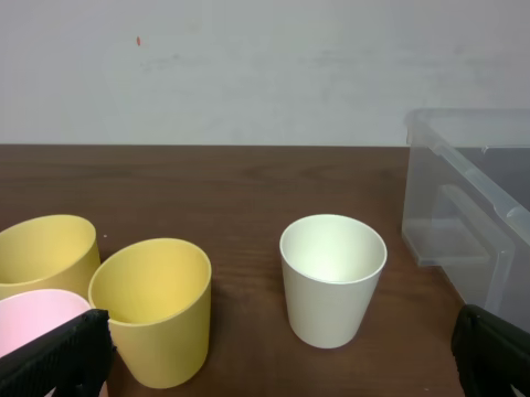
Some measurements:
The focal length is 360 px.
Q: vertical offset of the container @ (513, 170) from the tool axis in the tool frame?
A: You'd move 0.066 meters down.
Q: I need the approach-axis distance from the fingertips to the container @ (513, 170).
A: Approximately 0.282 meters.
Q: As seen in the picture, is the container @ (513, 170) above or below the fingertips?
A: In the picture, the container @ (513, 170) is above the fingertips.
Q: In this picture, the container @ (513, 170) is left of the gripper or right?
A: Going by the photo, right.
